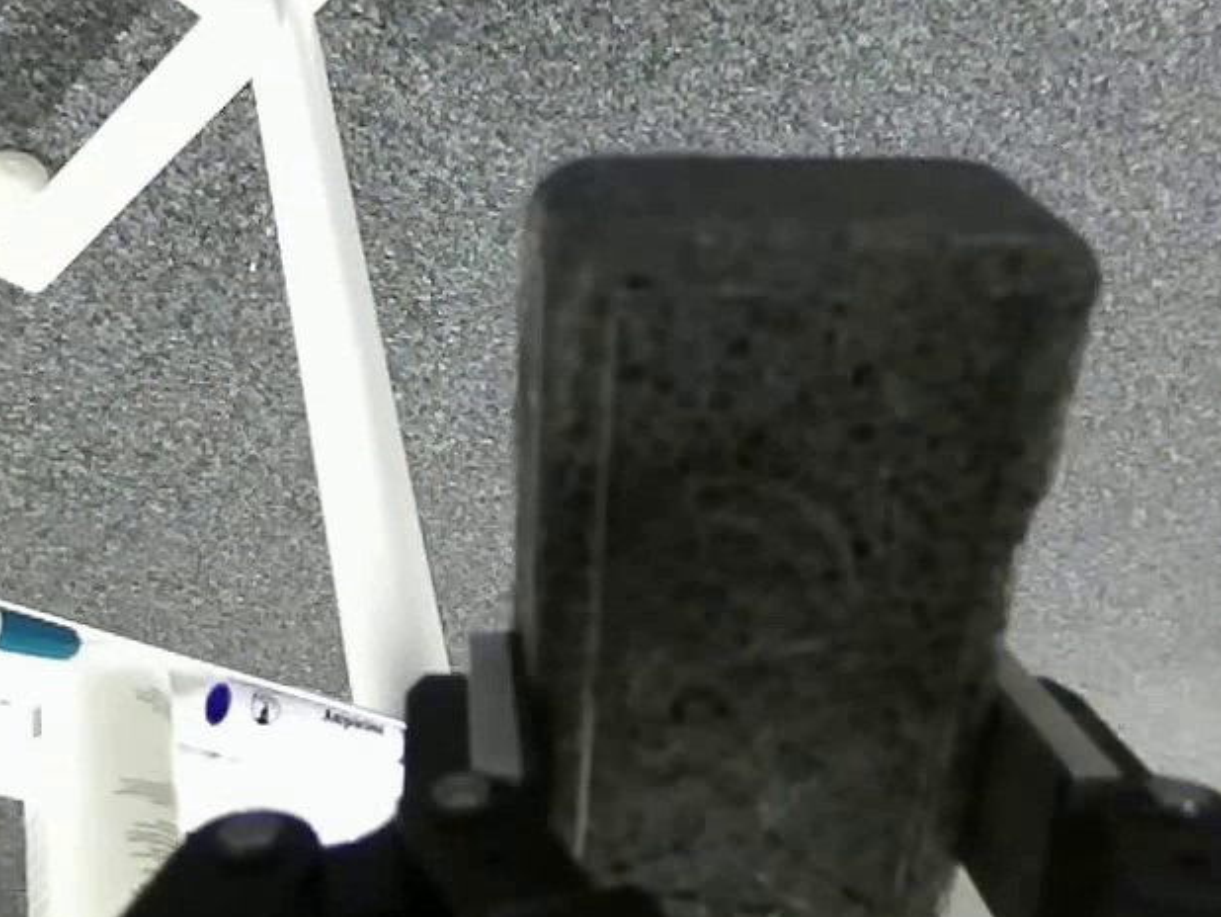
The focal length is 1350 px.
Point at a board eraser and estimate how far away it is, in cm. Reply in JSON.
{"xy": [805, 319], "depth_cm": 12.9}
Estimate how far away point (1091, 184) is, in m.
1.547
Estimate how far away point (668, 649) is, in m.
0.143
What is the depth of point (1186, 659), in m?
2.804
